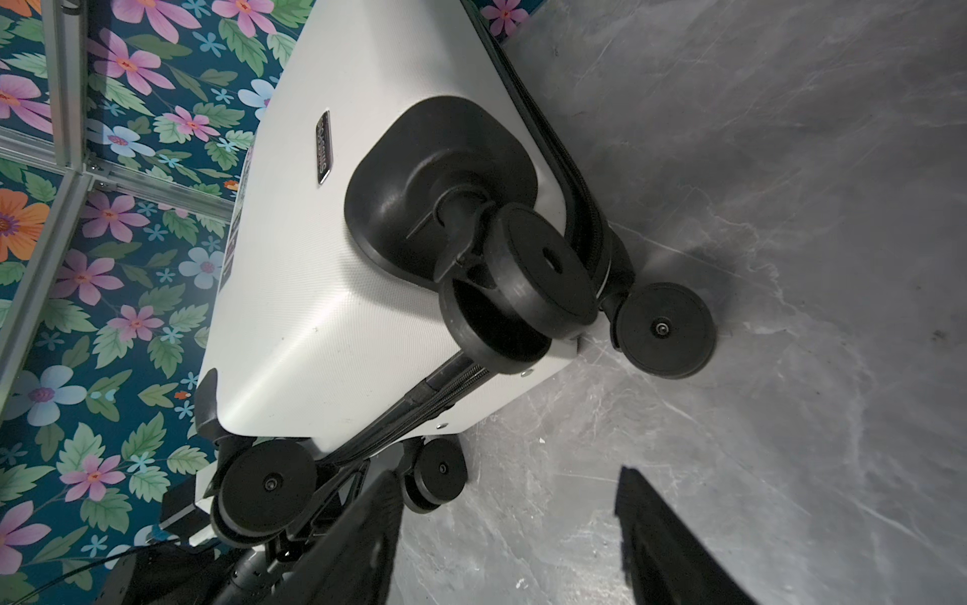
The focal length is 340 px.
**left or right of the gripper, the black caster wheel seen at column 663, row 328? Format: JSON**
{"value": "right"}

**Along the gripper's forward direction, how far do the fingertips have left to the black caster wheel seen at column 663, row 328, in m? Format: JSON**
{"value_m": 0.132}

